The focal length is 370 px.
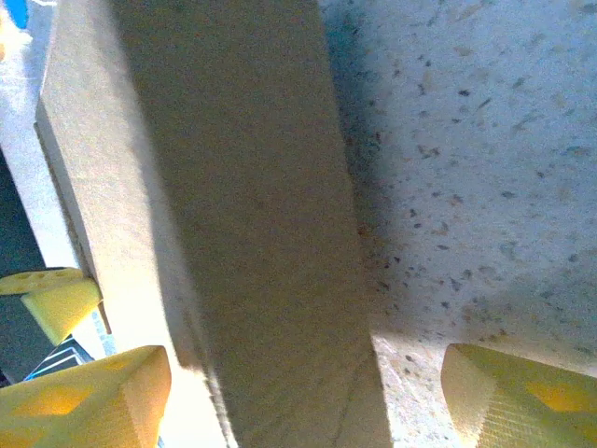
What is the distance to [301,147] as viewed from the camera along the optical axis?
2.96 inches

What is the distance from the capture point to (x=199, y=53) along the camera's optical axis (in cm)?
6.2

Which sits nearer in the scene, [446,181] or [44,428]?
[44,428]

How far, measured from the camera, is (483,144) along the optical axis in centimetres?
8.0

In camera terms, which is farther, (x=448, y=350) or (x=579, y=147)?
(x=448, y=350)

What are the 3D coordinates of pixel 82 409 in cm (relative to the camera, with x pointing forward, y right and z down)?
(6.2, -3.8, 3.1)

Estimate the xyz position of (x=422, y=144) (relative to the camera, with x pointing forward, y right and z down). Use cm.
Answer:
(9.0, 3.0, -2.1)

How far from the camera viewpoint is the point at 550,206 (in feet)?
0.24

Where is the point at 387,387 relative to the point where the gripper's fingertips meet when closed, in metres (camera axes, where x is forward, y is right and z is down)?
(0.031, 0.029, 0.020)

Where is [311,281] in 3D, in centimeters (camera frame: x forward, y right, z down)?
(8.0, 0.2, 1.2)

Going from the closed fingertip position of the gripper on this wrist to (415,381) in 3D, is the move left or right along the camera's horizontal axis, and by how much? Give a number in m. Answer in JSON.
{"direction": "right", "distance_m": 0.035}

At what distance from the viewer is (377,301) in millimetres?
116

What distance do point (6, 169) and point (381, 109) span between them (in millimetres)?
811

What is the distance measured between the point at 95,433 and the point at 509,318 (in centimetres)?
9.0

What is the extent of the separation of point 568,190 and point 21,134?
1.871 ft

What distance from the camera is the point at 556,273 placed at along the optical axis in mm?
77

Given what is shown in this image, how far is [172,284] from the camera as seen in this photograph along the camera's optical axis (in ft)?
0.24

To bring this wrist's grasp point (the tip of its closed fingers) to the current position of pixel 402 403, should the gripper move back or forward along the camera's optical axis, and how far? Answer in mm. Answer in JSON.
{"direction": "forward", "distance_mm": 28}

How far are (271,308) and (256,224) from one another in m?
0.02

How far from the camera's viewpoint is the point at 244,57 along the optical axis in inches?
2.60

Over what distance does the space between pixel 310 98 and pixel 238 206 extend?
0.03 m

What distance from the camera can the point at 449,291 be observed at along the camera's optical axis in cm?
9.6

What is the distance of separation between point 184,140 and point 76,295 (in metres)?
0.20

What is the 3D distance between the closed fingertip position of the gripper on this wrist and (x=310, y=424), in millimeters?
14

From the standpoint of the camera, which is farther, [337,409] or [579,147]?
[337,409]
